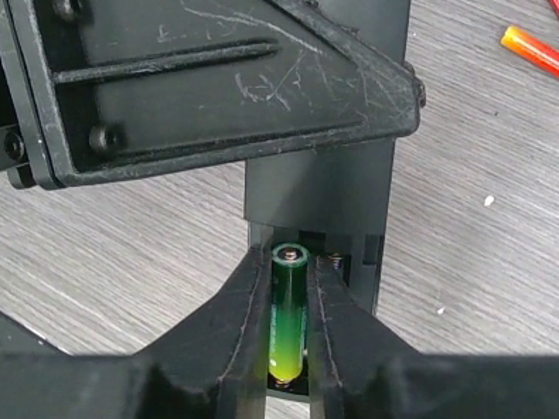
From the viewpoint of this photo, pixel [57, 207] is 0.330 meters away.
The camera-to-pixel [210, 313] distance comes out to 0.102 meters.
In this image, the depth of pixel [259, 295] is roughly 0.114 meters.
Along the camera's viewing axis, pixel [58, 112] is 0.118 meters out.
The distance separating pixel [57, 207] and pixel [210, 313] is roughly 0.257 meters.
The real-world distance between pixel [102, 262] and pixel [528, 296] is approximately 0.234 meters.
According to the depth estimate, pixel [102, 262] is 0.324 meters from the camera.
